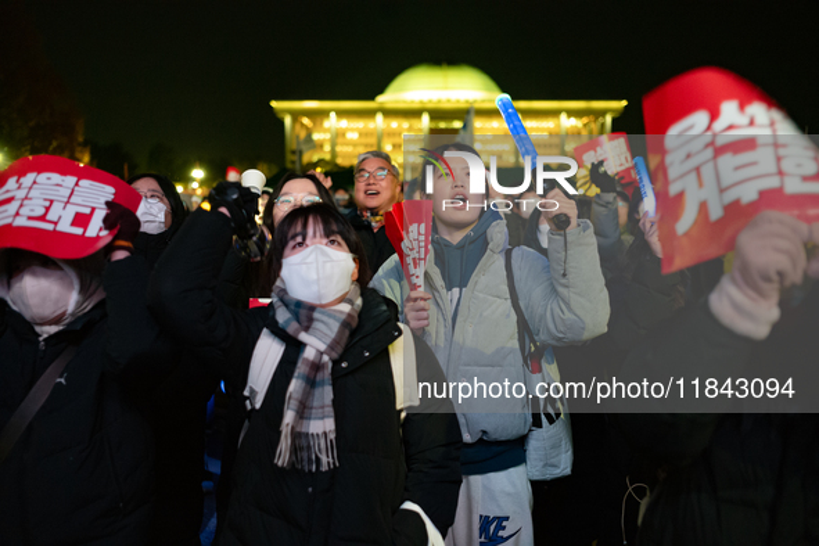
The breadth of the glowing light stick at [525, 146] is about 5 cm.
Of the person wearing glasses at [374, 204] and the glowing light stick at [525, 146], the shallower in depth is the glowing light stick.
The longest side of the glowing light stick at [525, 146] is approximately 45 cm.
